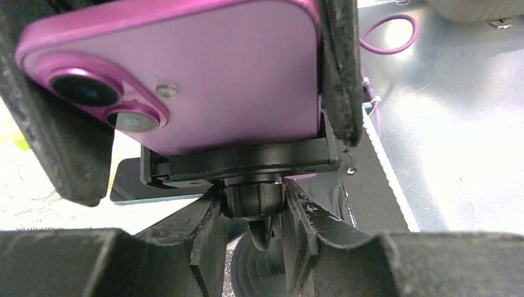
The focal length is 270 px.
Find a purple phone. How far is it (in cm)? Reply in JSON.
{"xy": [190, 71], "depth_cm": 6.7}
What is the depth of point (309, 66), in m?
0.068
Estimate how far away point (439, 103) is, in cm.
39.8
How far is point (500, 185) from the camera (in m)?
0.318
